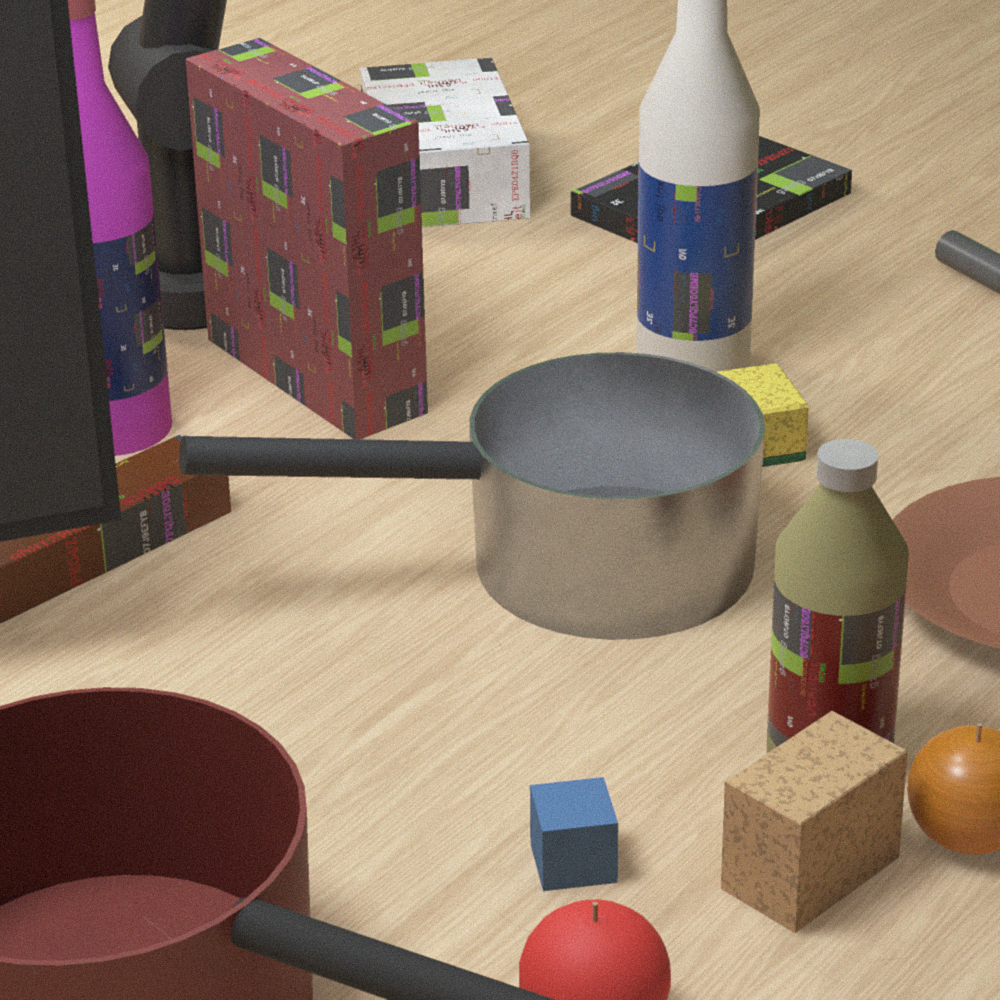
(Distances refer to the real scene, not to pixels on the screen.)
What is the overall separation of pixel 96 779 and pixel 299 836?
0.164 m

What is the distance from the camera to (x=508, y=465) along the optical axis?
5.296 ft

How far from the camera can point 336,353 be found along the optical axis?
5.569 ft

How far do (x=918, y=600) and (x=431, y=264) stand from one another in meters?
0.551

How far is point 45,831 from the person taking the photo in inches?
51.93

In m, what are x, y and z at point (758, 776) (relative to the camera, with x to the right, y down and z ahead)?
(0.125, 0.134, 1.299)

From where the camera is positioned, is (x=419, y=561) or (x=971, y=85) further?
(x=971, y=85)

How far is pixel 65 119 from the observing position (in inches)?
52.79

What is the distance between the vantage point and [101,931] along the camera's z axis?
51.42 inches

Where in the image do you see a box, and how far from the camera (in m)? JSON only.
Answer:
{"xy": [311, 234], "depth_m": 1.673}

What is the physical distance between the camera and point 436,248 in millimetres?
1953

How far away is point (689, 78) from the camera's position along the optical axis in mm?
1661

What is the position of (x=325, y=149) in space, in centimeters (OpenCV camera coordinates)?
(-10.6, -21.2, 162.4)

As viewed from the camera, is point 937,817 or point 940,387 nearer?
point 937,817

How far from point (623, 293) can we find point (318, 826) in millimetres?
623

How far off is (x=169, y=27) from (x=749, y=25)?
0.715m

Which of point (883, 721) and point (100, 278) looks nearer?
point (883, 721)

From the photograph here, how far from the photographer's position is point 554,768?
1.419m
